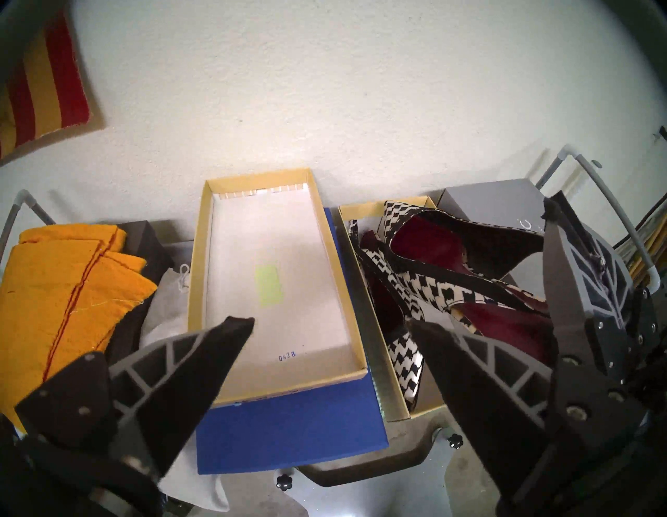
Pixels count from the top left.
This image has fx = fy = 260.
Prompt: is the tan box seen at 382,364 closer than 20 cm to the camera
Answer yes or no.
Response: no

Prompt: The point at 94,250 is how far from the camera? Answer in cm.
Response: 25.3 cm

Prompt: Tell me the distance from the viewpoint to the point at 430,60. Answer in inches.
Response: 10.4 in

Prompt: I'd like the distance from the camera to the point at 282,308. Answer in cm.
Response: 26.8 cm

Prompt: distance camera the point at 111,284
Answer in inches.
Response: 9.5 in

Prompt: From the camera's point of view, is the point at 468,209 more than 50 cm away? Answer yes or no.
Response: no

